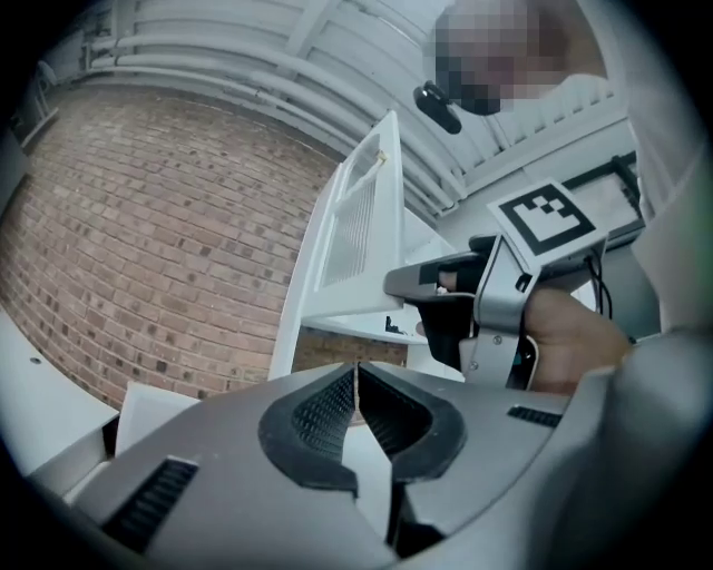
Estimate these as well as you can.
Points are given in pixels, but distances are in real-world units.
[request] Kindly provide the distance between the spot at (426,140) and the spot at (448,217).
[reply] 837 mm
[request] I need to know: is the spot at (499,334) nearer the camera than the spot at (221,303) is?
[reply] yes
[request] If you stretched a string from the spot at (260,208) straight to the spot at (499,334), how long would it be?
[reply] 916 mm
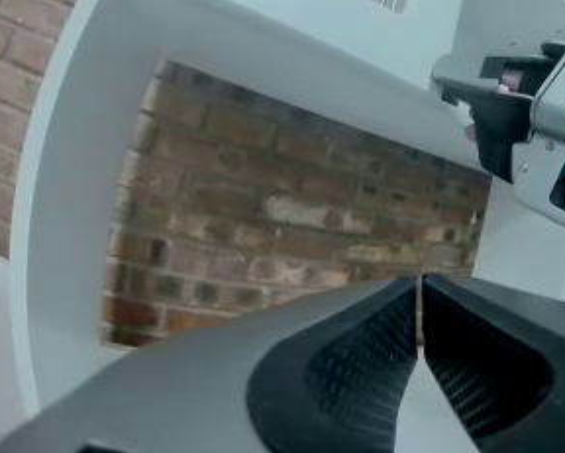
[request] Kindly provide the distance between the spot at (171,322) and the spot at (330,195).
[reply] 368 mm
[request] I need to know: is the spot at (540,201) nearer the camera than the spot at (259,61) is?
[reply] yes
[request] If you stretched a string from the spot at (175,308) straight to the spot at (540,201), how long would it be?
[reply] 573 mm
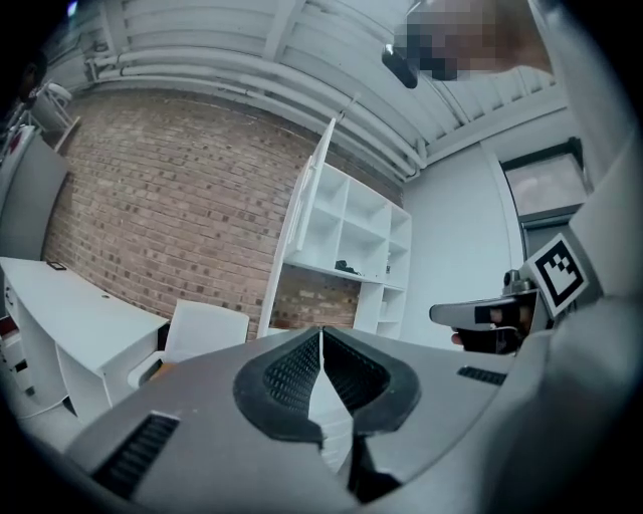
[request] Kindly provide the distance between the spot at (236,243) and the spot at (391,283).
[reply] 1096 mm
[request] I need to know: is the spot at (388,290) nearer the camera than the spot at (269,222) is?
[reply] no
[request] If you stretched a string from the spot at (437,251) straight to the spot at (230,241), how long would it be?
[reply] 1735 mm
